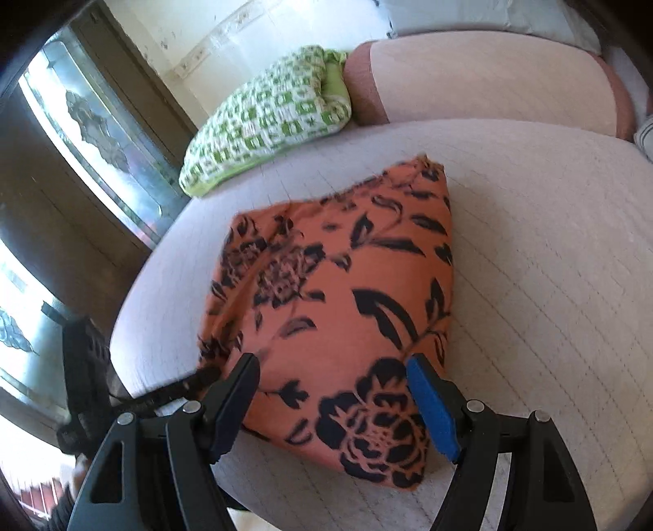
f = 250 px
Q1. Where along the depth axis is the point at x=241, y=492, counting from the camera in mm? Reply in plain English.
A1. About 173 mm.

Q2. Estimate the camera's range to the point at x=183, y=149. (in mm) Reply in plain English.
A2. Close to 839 mm.

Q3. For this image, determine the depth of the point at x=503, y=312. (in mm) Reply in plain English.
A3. Maybe 177 mm.

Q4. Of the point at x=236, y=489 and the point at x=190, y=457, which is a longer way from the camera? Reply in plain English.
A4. The point at x=236, y=489 is further.

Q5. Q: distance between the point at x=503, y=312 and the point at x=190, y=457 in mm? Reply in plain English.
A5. I'd say 229 mm.

